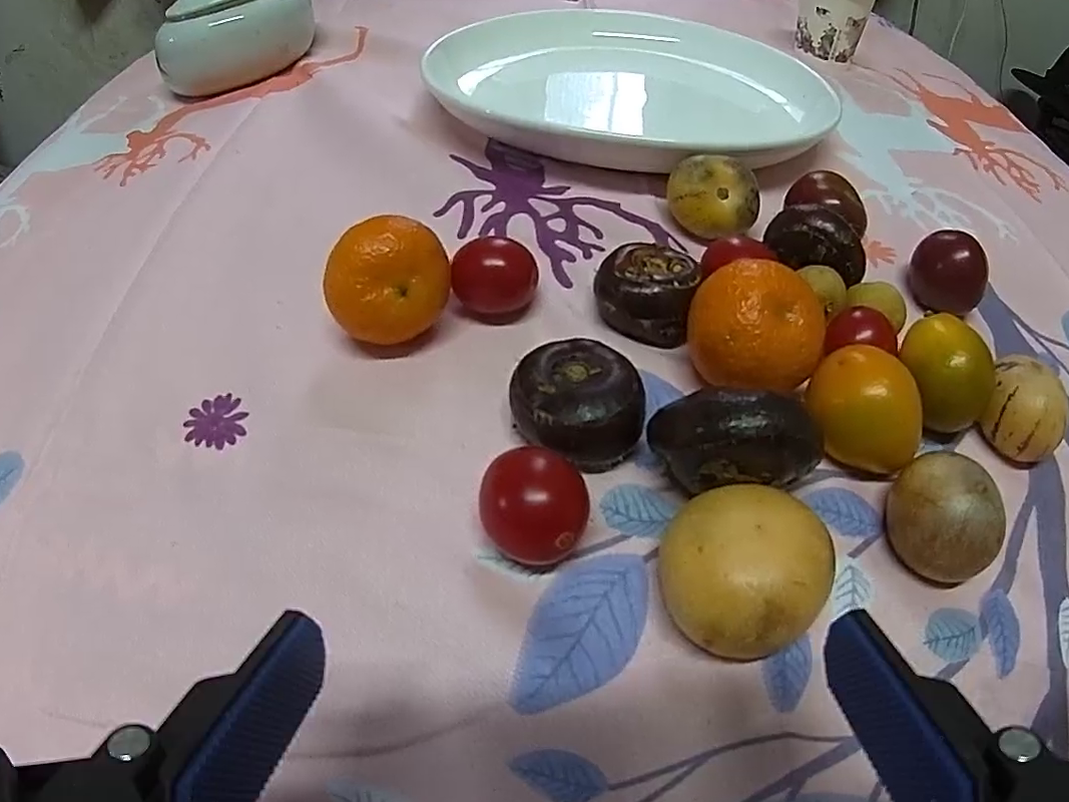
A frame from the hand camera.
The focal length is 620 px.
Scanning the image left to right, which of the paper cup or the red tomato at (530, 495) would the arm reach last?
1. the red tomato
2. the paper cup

2

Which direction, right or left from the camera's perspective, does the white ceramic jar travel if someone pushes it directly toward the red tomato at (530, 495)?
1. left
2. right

2

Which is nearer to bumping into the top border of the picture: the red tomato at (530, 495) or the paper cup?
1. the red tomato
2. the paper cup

2

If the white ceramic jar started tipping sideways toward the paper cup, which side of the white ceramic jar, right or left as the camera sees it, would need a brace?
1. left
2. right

2

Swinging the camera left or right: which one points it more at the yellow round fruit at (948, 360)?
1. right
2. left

1

